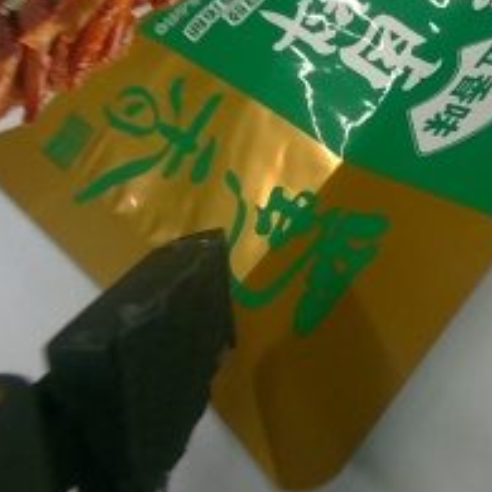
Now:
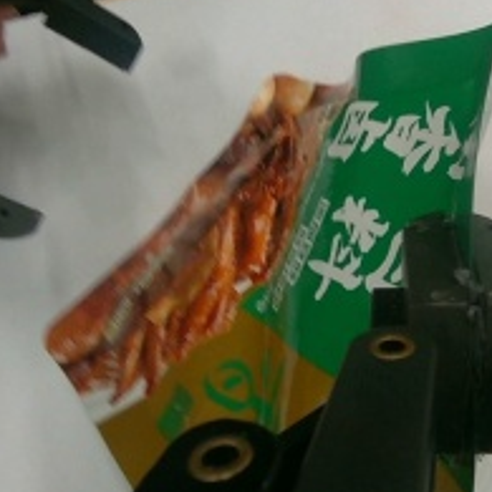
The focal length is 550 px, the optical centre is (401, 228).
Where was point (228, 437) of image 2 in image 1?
on the gripper
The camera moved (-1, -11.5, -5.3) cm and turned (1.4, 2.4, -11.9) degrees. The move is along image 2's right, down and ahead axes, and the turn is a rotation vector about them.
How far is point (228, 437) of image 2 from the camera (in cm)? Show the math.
Match in image 1: it moves with the camera, so can't triangulate
Estimated depth ~ 6.0 cm
